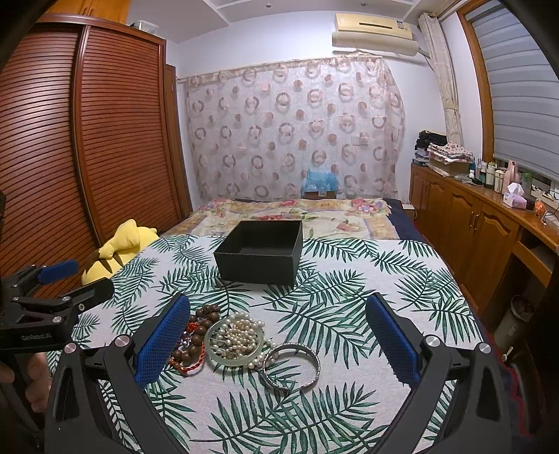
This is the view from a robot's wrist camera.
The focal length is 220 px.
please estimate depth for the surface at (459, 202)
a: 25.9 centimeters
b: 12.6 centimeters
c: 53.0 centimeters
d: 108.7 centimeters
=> d
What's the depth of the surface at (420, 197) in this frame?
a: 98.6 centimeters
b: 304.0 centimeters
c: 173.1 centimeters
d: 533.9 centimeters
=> c
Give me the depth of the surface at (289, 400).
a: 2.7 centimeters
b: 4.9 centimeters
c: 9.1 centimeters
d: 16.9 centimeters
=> d
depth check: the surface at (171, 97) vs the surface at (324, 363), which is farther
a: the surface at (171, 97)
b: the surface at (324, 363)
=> a
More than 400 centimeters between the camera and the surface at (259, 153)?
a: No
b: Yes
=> a
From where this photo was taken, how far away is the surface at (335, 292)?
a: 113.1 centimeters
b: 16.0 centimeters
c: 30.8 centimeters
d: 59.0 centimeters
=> c
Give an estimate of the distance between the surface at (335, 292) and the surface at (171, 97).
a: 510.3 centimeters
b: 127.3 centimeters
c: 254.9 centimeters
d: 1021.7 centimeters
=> c
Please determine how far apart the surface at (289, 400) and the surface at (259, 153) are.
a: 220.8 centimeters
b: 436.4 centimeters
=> a
